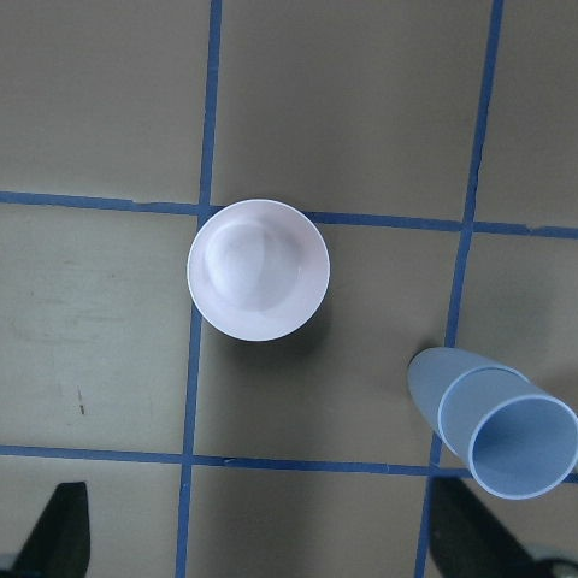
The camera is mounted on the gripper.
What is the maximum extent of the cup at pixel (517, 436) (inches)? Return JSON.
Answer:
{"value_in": 6}
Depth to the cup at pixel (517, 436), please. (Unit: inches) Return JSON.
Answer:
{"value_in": 17}
